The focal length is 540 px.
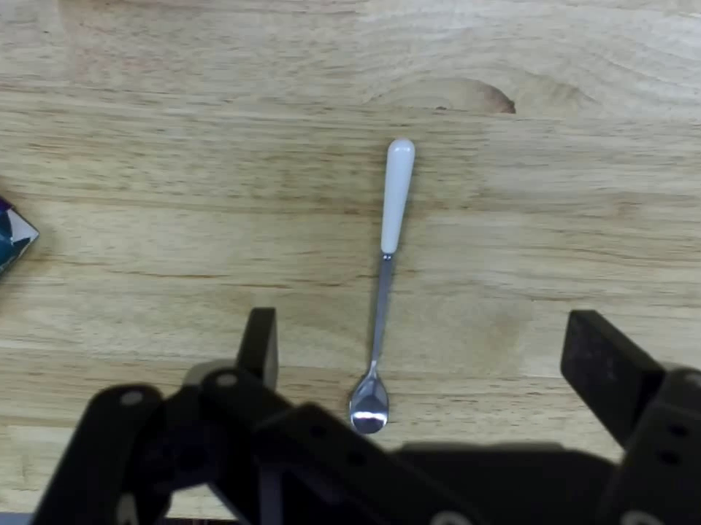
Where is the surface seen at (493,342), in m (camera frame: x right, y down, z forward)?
(0.085, 0.047, 0.322)

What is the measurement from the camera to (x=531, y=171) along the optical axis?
28.7 centimetres

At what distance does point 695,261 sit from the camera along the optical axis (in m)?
0.311

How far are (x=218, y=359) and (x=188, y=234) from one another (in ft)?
0.257

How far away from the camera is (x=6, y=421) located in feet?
1.054

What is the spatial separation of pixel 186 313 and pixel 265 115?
121 millimetres

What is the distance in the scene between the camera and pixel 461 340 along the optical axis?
32.0 centimetres

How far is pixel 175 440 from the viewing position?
0.358 feet

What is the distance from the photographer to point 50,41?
25.0cm

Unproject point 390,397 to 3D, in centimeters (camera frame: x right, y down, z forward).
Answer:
(2.4, 8.4, 33.1)

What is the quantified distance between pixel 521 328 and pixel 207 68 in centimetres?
22.4

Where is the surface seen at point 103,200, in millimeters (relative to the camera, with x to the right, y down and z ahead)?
(-131, -33, 278)

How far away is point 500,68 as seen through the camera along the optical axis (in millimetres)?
268

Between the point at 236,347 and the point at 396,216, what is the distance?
0.400 feet

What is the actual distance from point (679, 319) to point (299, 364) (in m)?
0.225

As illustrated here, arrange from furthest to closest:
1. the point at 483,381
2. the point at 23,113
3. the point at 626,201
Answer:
the point at 483,381, the point at 626,201, the point at 23,113

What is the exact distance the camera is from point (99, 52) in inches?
9.97

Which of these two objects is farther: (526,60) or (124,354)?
(124,354)

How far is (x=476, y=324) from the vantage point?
0.317 metres

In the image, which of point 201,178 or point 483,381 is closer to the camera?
point 201,178

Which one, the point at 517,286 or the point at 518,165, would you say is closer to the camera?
the point at 518,165

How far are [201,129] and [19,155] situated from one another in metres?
0.095

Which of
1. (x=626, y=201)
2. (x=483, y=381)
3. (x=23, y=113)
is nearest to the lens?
(x=23, y=113)
